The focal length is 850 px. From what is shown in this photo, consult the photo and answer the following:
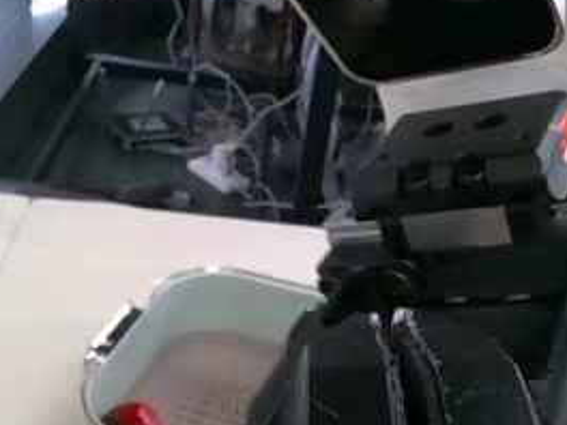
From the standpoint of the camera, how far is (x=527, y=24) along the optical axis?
0.443ft

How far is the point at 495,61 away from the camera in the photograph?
143mm

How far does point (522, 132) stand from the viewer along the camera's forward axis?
0.455 ft

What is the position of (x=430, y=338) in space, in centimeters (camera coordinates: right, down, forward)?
(1.4, 1.2, 8.1)

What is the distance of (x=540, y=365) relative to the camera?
0.480 feet

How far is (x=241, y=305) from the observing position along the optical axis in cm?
46.7

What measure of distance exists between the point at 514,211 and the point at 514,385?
0.220 feet

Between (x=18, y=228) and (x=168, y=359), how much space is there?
0.227 m

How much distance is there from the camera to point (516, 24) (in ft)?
0.445

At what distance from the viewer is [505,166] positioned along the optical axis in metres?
0.134

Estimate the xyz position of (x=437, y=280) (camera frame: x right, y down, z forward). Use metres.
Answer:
(0.028, 0.012, 0.150)

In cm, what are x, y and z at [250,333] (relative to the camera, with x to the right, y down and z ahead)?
(-1.8, 6.8, 47.3)

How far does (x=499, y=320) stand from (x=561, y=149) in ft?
0.106

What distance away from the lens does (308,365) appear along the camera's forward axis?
0.077m

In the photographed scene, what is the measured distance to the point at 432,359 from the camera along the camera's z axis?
0.253ft
